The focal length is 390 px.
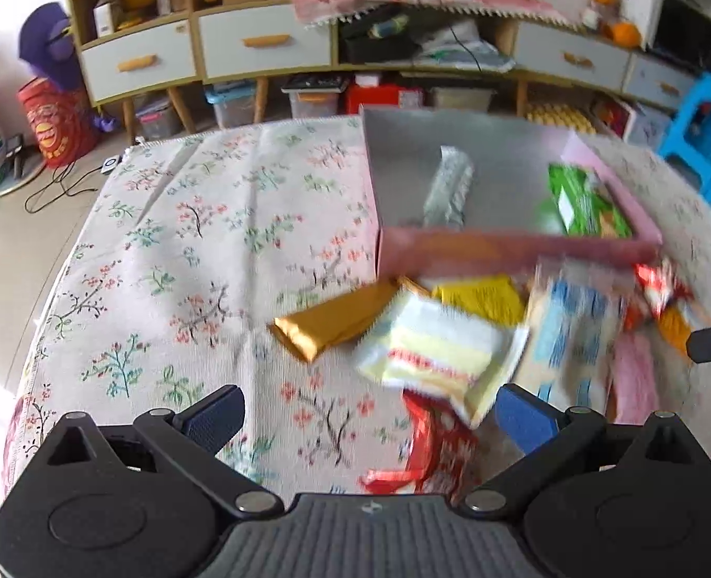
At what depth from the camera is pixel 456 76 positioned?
102.1 centimetres

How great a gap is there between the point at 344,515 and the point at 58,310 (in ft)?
1.01

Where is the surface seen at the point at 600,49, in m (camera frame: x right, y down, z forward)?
(0.788, -0.792, 0.906)

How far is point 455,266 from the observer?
0.26 meters

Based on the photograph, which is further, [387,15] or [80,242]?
[387,15]

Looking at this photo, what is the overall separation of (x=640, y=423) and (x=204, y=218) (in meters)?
0.36

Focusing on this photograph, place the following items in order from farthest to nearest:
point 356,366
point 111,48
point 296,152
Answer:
point 111,48, point 296,152, point 356,366

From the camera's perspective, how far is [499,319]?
22.1cm

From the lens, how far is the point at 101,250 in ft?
0.96

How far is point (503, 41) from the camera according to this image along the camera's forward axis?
96.6cm

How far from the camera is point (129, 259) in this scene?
283 mm

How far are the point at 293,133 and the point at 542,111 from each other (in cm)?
116.9

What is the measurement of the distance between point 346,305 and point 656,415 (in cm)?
18.5

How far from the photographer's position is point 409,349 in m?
0.21

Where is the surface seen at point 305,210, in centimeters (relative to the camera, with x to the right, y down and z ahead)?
(-4.2, -6.5, 32.0)

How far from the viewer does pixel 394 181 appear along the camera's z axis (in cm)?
34.8

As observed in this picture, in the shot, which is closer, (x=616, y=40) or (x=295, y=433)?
(x=295, y=433)

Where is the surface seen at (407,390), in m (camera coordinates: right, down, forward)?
(0.026, 0.052, 0.194)

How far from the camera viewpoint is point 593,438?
0.07 m

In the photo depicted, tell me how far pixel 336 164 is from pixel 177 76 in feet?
2.92

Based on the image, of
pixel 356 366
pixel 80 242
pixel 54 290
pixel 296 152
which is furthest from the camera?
pixel 296 152

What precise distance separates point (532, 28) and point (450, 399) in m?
1.18

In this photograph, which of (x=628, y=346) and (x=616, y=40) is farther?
(x=616, y=40)
